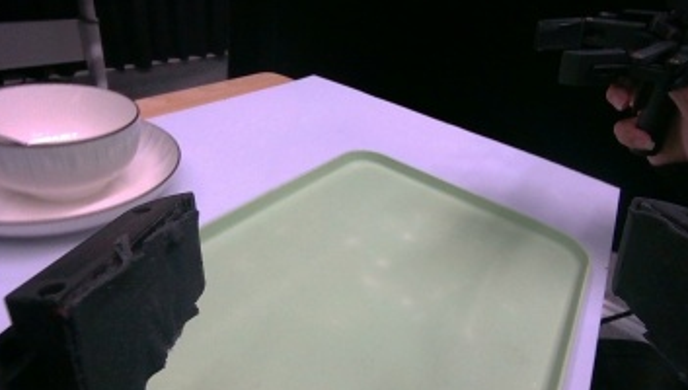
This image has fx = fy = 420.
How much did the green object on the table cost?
The photo can't tell us what it cost.
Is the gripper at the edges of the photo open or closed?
It is open.
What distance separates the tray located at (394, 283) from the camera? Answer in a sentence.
The tray located at (394, 283) has a depth from the camera of 12.6 inches.
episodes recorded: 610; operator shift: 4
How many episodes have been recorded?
610 episodes
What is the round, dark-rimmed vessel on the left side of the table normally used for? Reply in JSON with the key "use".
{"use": "holding food such as soup or rice"}
